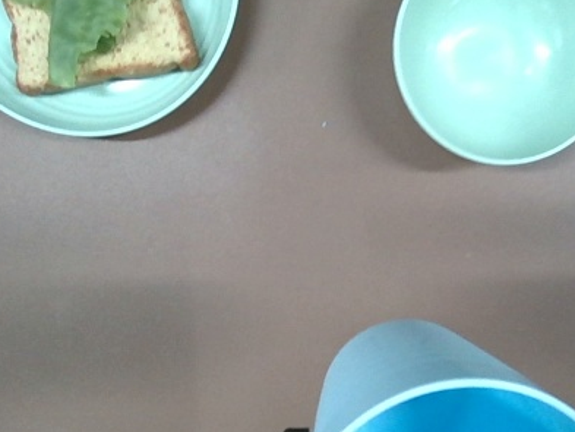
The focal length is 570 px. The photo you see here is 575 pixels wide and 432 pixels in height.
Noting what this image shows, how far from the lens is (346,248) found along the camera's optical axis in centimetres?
39.9

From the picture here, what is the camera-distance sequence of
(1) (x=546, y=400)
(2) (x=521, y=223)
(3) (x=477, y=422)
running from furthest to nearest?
(2) (x=521, y=223), (3) (x=477, y=422), (1) (x=546, y=400)

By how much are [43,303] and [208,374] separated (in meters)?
0.13

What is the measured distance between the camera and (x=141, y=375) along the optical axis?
418mm

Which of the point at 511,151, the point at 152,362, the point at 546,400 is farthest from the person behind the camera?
the point at 152,362

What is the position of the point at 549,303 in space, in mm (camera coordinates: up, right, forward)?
(-63, 189, 388)

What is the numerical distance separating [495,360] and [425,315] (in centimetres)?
25.6

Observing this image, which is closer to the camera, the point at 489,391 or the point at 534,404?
the point at 534,404

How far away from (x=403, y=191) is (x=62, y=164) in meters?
0.24

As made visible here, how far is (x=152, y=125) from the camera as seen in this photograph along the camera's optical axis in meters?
0.41

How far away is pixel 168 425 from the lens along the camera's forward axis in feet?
1.37

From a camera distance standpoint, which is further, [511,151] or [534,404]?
[511,151]

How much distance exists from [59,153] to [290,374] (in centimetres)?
22.3

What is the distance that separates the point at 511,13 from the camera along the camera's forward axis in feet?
1.20

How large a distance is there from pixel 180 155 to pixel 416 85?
0.17m

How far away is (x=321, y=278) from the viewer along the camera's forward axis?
15.81 inches

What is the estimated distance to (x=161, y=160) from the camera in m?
0.41

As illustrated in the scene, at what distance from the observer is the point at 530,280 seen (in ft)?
1.27

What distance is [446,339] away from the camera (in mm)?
176

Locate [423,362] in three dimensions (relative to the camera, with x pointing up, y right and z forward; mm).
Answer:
(-38, 35, 141)

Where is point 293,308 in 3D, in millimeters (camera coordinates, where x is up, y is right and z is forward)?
(-66, 5, 405)

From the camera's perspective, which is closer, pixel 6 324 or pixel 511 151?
pixel 511 151

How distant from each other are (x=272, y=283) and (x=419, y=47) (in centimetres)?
18.5
